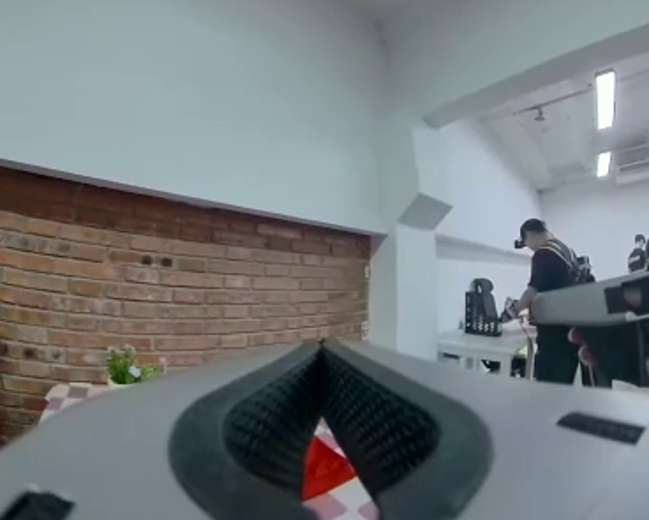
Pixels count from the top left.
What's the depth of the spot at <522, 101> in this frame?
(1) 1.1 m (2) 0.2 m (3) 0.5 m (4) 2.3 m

(4)

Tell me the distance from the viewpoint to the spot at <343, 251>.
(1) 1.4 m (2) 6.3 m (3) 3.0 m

(1)

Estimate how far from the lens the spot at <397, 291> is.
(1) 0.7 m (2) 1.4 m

(2)

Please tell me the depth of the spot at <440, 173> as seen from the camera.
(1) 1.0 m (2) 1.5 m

(2)

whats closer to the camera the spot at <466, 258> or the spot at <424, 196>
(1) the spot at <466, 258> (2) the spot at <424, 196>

(2)

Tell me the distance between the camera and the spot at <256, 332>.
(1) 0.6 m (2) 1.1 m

(2)

